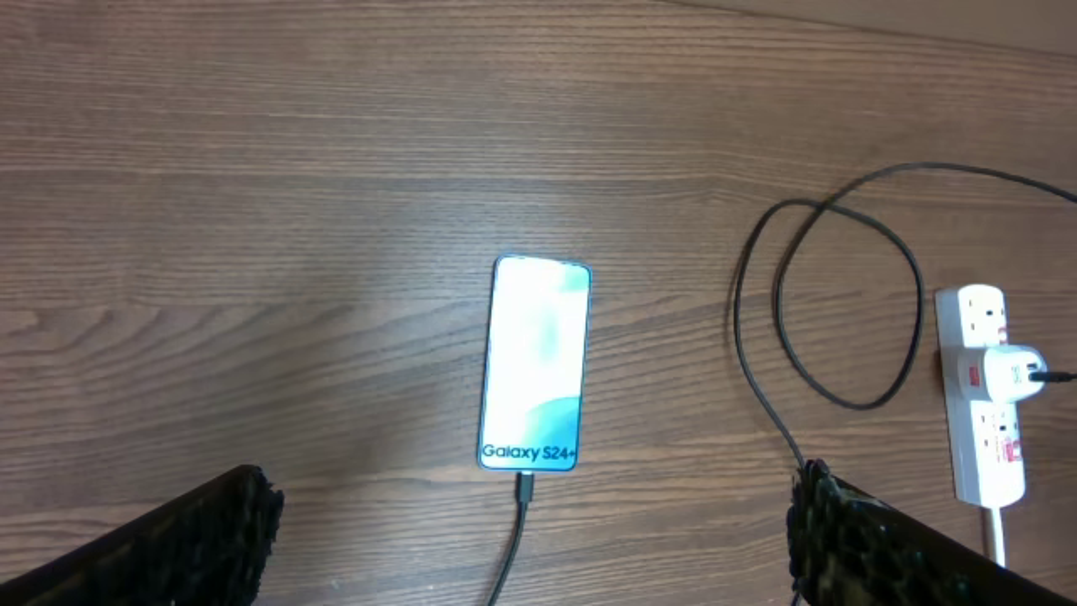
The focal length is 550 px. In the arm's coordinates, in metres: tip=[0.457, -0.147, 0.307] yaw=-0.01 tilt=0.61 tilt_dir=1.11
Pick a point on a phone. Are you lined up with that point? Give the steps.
Phone: at (541, 305)
Where the gripper would land if lowered vertically: (409, 387)
Error right in the picture ≈ 0.093 m
Error up in the picture ≈ 0.061 m
Picture right, in the arm's axes = (cos(yaw), sin(yaw)) = (cos(-0.01), sin(-0.01)) = (1.000, -0.010)
Picture up, in the arm's axes = (-sin(yaw), cos(yaw)) = (0.010, 1.000)
Move = error right × picture right + error up × picture up = 0.093 × (1.000, -0.010) + 0.061 × (0.010, 1.000) = (0.094, 0.060) m
Goal = tip + move = (0.457, -0.147) + (0.094, 0.060) = (0.551, -0.087) m
Distance to move = √(0.094² + 0.060²) = 0.112 m
Lined up (within 0.02 m)? 0.112 ≥ 0.02, so no
